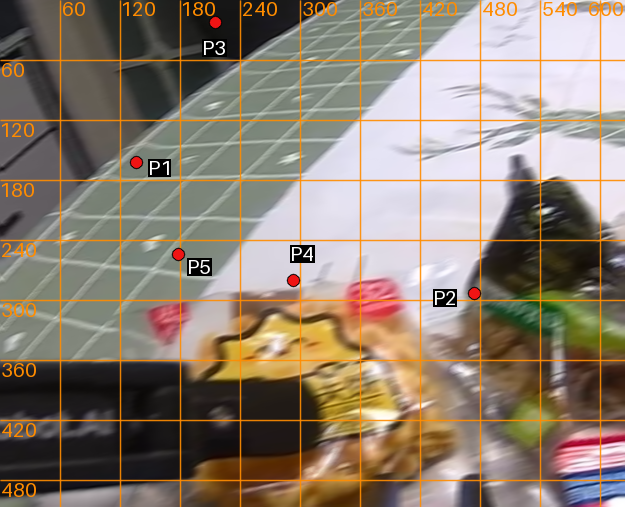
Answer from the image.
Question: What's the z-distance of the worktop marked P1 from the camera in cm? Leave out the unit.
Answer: 48.3

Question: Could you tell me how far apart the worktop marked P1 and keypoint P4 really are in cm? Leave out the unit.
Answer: 25.8

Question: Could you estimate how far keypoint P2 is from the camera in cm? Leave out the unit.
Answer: 20.3

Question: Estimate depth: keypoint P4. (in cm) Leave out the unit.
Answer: 28.6

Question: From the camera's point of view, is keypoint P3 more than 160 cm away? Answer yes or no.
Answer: no

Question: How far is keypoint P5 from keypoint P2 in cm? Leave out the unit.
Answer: 19.3

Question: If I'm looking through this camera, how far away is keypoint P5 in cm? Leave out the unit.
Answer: 34.0

